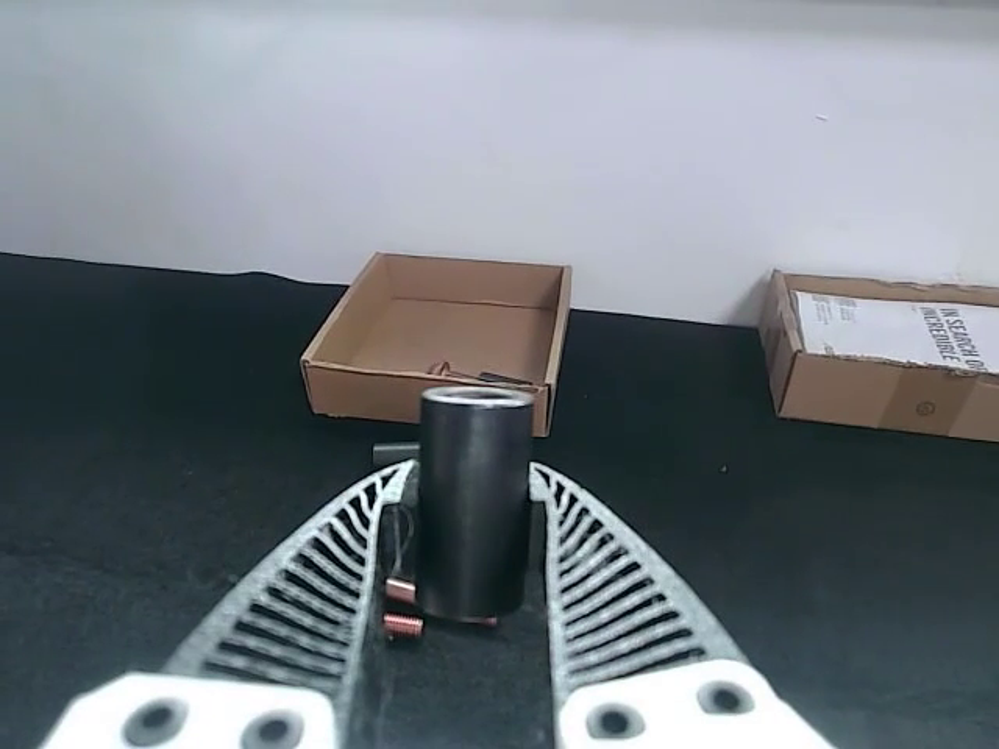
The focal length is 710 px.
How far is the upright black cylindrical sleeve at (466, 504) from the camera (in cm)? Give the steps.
Real span ~ 1.9 cm
Endpoints: (419, 503), (529, 506)
Span in the image = sqrt((529 - 419)**2 + (506 - 503)**2) = 110 px
Depth = focal length * real span / span in the image = 710 * 1.9 / 110 = 12.3 cm
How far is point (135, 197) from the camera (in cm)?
60.1
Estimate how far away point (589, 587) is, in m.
0.099
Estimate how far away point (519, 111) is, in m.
0.501
